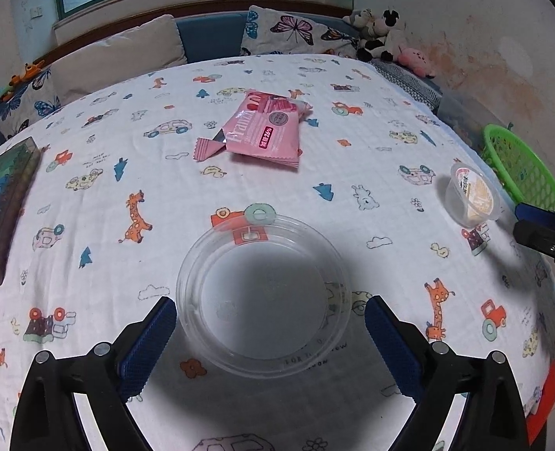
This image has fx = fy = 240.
Which of the point at (257, 26) and the pink snack wrapper seen at (265, 133) is at the greater distance from the camera? -> the point at (257, 26)
What depth does the camera see the point at (111, 67) at? Use centimeters. -> about 63.8 centimeters
How far back from the point at (356, 307) is the point at (284, 211) along the optical axis? Use centimeters. -> about 3.7 centimeters
Is the point at (143, 367) or is the point at (159, 161) the farther one from the camera? -> the point at (159, 161)
How much distance separates the camera from the point at (154, 47)? Use centimeters. -> about 68.5 centimeters
How far would I have to move to get from the point at (143, 367) to the point at (257, 26) in a straight line? Use centimeters. -> about 119.9 centimeters
Estimate the true distance between the point at (284, 211) and the pink snack wrapper seen at (265, 133). Use centimeters. -> about 7.0 centimeters
how far away is the point at (154, 47) from the point at (356, 307)
Use centimeters. -> about 109.1 centimeters
